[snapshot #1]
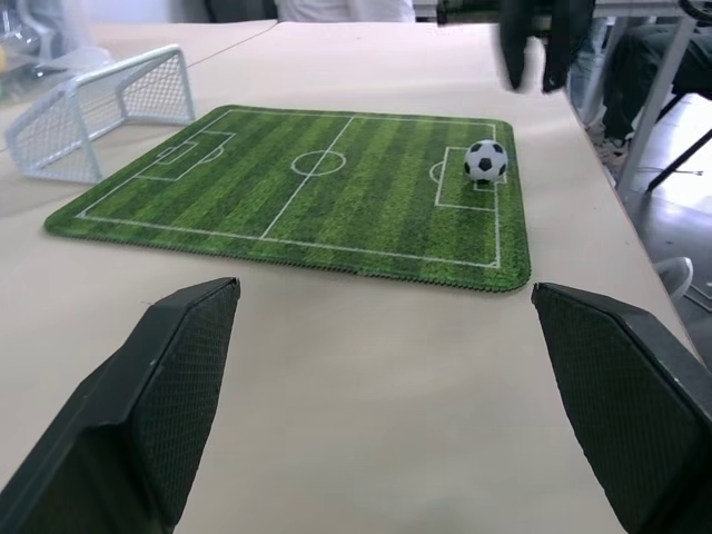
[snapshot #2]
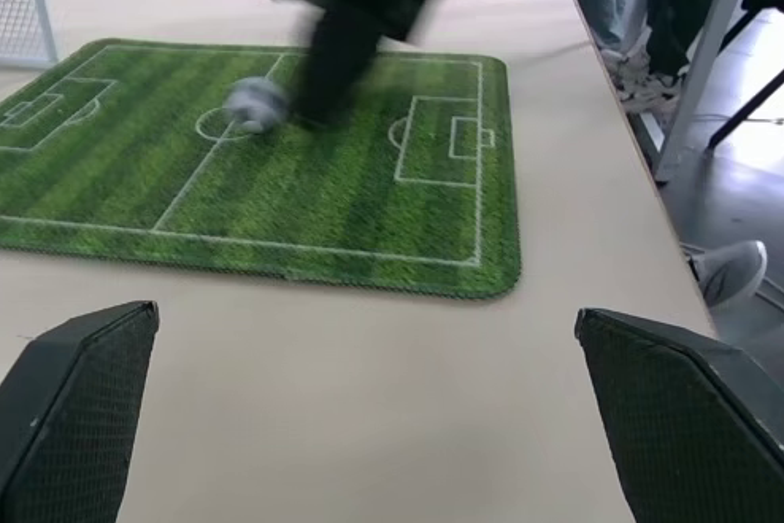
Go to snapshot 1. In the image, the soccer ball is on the right.
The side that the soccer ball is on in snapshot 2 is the left.
